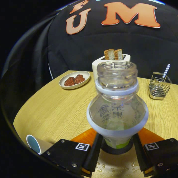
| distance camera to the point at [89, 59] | 575 millimetres |
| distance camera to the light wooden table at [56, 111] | 296 millimetres |
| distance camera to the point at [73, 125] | 224 millimetres |
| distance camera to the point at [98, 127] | 72 millimetres |
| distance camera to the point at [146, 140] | 61 millimetres |
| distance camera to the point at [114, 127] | 64 millimetres |
